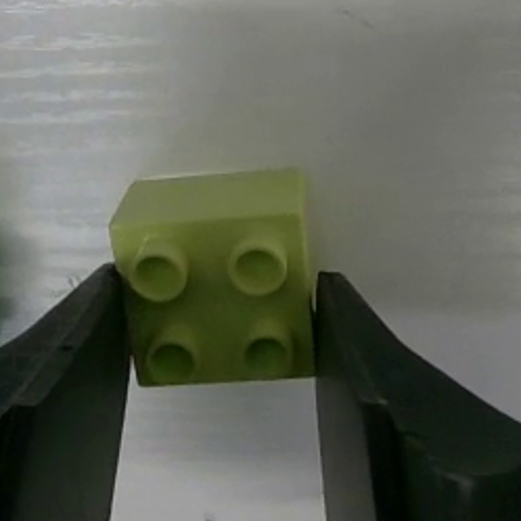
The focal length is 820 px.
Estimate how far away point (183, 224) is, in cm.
12.9
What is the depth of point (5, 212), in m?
0.153
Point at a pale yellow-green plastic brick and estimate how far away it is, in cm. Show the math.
Position in the image: (210, 245)
Edges: (205, 177), (222, 382)
Size in pixels = sqrt((222 - 205)^2 + (382 - 177)^2) = 206 px
True size: about 3.4 cm
Depth = focal length * true size / size in pixels = 820 * 3.4 / 206 = 13.5 cm
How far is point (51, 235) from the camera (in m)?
0.154
